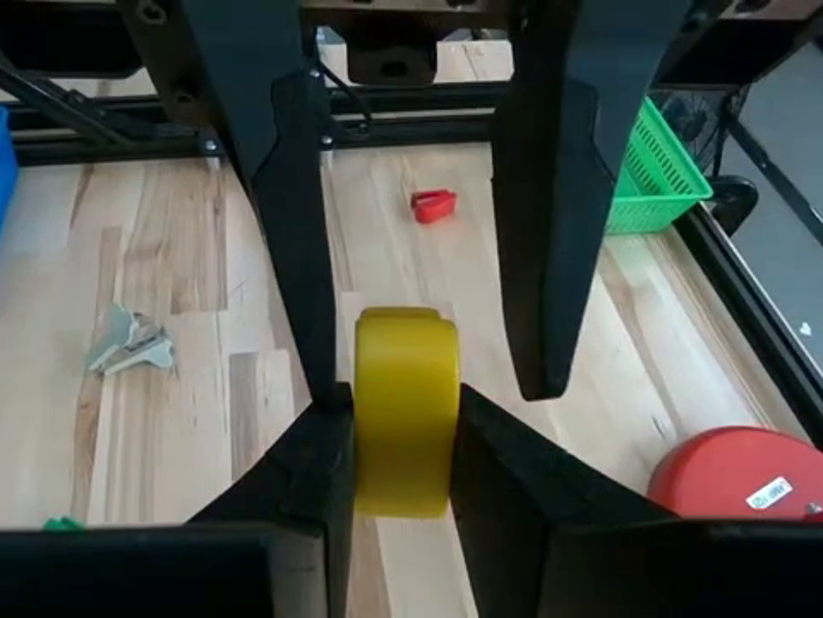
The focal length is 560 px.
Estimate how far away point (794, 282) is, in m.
1.63
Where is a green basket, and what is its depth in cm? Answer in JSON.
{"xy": [662, 186], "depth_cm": 50.1}
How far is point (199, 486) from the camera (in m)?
0.35
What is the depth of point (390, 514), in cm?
10.0
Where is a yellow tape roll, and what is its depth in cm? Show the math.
Location: (407, 342)
Edges: (407, 308), (407, 515)
Span in pixels = 515 - 308 = 207 px
Physical span ≈ 3.7 cm
Depth = focal length · physical span / span in pixels = 560 · 3.7 / 207 = 10.0 cm
